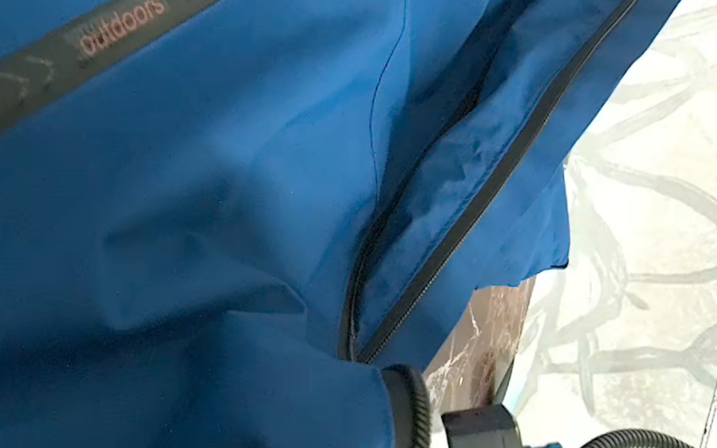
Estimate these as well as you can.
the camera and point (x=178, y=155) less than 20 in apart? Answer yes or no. Yes.
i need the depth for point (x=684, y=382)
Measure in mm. Approximately 715 mm.
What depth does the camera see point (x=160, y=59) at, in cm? Approximately 16.2 cm.
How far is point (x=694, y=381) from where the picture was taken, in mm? Approximately 711 mm.
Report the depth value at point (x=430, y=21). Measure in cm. Approximately 27.3 cm.
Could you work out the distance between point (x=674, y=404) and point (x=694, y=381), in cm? Approximately 3.3 cm.
